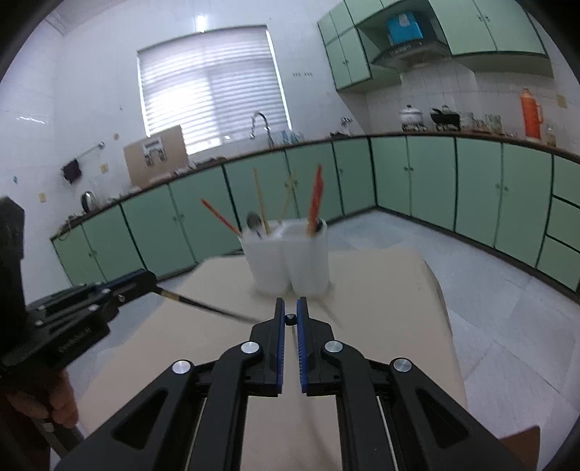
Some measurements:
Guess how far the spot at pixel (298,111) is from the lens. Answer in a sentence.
The spot at pixel (298,111) sits 207.1 cm from the camera.
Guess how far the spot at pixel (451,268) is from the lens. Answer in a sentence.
The spot at pixel (451,268) sits 108.0 cm from the camera.
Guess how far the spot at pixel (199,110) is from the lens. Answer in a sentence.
The spot at pixel (199,110) sits 173.9 cm from the camera.
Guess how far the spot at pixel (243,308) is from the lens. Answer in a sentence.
The spot at pixel (243,308) sits 39.7 cm from the camera.
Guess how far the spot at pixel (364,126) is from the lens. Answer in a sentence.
The spot at pixel (364,126) sits 238.5 cm from the camera.
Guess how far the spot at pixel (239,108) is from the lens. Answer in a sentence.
The spot at pixel (239,108) sits 186.6 cm from the camera.
